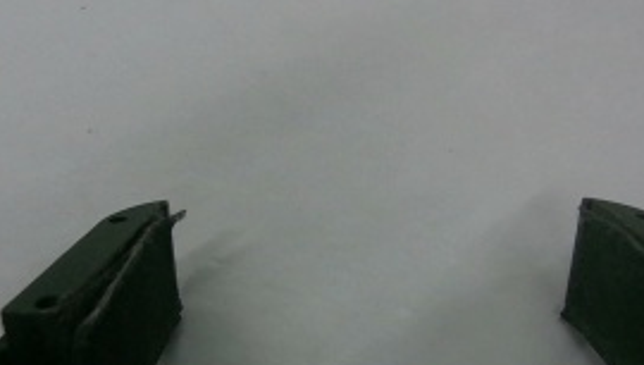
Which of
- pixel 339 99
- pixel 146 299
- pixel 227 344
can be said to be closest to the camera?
pixel 146 299

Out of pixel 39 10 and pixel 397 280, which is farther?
pixel 39 10

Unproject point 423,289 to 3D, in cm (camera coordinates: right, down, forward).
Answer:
(2.1, 2.2, 10.6)

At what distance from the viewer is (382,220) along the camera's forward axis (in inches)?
4.45

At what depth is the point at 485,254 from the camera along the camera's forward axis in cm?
10.9

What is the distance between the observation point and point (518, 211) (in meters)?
0.113

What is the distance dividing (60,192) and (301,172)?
0.055 metres

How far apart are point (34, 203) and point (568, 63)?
133 millimetres

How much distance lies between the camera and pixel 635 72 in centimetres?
13.0

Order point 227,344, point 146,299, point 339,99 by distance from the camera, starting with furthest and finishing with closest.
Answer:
point 339,99
point 227,344
point 146,299

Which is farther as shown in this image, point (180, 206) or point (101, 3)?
point (101, 3)

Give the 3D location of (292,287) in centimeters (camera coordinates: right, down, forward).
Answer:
(-0.6, 2.2, 10.7)

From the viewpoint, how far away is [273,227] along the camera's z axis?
0.113m

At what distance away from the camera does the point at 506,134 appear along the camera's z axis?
122 mm

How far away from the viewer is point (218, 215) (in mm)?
114

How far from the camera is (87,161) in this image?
121 mm

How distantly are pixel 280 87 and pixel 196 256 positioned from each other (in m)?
0.047

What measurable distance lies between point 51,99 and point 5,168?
0.020m

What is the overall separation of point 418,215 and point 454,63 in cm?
4.4

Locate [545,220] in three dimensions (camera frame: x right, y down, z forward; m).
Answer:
(0.049, 0.008, 0.112)

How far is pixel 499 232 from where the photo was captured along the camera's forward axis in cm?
11.1

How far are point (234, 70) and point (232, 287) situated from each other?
5.6cm
